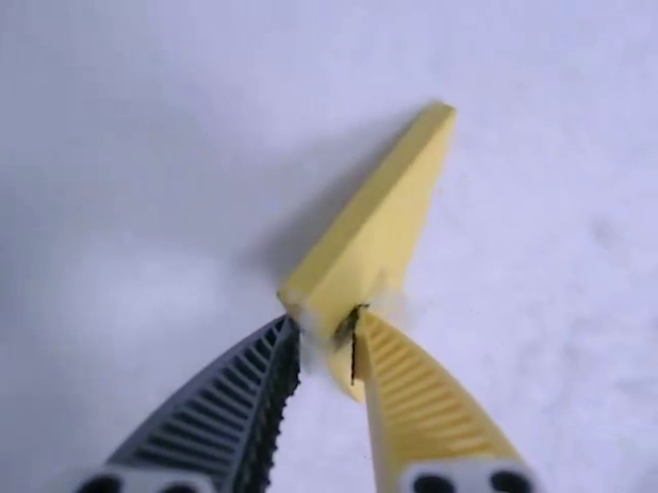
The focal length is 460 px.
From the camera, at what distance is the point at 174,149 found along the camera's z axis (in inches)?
4.85

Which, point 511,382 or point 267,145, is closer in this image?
point 267,145

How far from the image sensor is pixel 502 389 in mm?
150

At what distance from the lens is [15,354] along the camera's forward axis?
146 millimetres

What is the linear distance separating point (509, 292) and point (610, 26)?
0.073 metres

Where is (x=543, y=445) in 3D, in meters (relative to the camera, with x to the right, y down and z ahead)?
(0.073, 0.067, 0.158)

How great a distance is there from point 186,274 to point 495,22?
0.105 m

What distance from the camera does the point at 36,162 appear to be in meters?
0.124

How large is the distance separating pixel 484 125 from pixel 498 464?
8.1 centimetres

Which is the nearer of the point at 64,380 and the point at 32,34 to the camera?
the point at 32,34

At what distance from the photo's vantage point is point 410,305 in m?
0.139

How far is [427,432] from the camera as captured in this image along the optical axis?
0.089 m

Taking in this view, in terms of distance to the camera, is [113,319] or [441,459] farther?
[113,319]

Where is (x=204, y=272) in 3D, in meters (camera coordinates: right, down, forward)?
(-0.036, 0.007, 0.136)

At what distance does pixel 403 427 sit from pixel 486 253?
0.205 feet

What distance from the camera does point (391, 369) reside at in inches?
4.17

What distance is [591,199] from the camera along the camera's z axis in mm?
128
